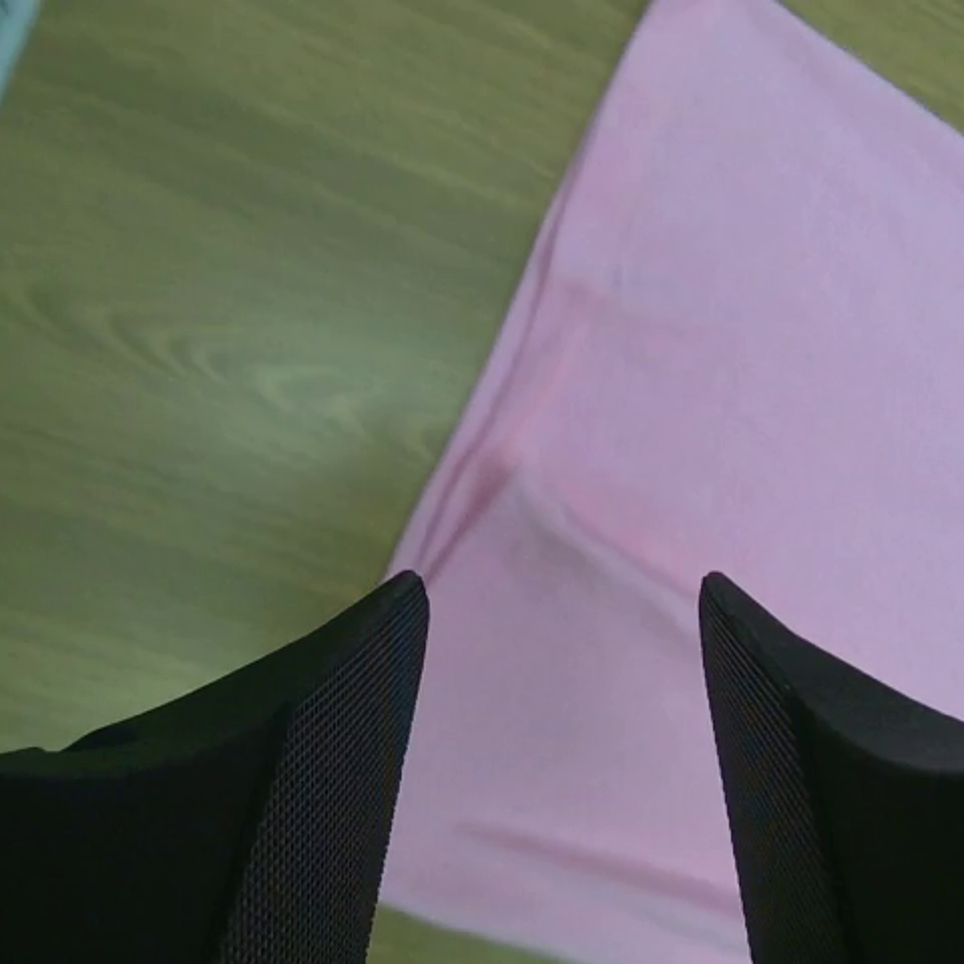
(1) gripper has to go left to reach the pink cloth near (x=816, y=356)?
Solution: no
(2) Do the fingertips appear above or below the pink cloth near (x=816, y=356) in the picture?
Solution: The fingertips appear below the pink cloth near (x=816, y=356) in the picture.
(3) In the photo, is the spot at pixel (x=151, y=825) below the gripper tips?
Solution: Yes.
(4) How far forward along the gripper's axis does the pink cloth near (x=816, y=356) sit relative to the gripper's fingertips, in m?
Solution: That'd be 0.141 m.
